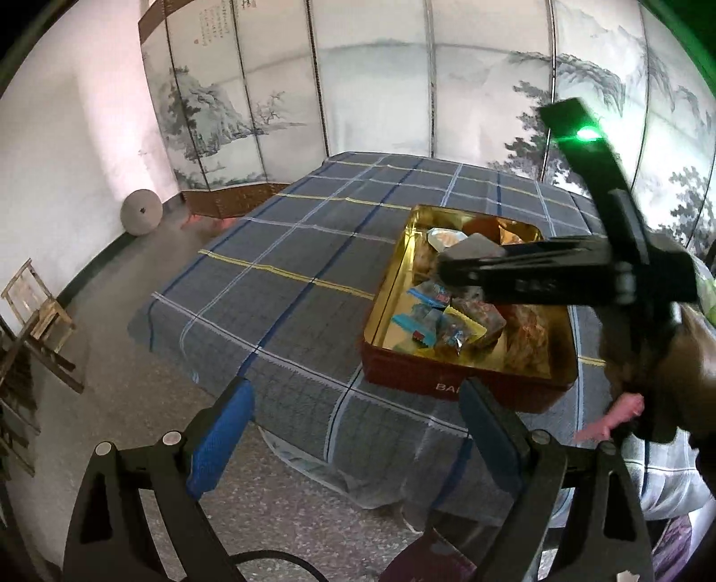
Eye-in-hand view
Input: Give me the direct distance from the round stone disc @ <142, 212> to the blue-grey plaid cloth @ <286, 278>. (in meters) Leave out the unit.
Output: 2.691
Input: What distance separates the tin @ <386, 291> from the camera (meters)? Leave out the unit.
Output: 0.244
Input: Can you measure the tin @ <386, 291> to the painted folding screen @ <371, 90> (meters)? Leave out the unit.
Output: 1.113
